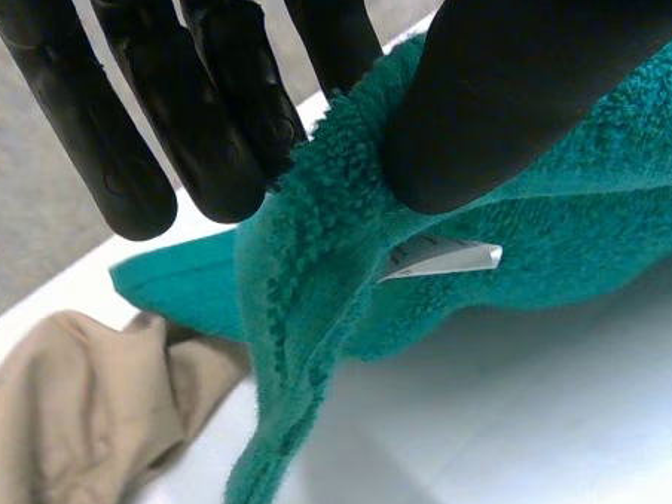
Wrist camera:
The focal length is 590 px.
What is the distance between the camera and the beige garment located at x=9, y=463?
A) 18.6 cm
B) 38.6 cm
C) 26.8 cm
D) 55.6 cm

C)

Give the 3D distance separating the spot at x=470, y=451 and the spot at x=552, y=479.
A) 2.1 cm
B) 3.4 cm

B)

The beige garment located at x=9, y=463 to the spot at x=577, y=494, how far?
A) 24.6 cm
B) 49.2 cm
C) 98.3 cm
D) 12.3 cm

A)

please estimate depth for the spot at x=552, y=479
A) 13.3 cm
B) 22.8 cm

B)

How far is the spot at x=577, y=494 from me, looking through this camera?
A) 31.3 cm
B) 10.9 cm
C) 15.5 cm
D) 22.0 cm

D)

